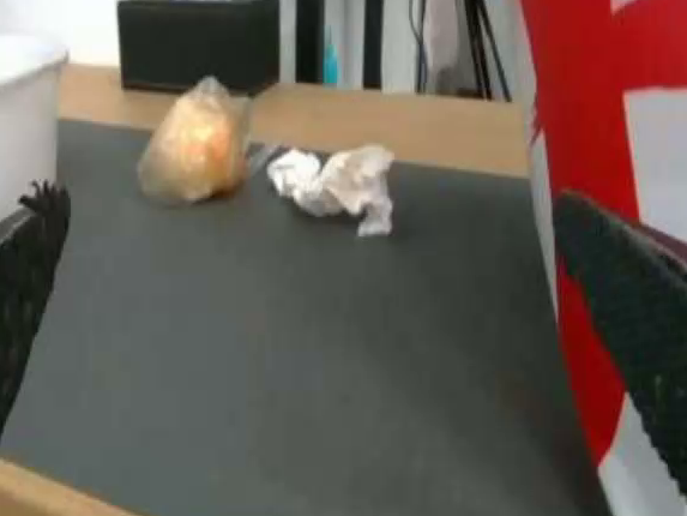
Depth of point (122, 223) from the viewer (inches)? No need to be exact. 17 in
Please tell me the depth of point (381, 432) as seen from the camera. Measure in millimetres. 277 mm
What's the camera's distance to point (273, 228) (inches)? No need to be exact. 17 in
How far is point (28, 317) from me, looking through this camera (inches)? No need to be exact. 4 in
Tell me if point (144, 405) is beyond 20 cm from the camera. yes
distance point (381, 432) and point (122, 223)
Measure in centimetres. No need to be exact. 27 cm
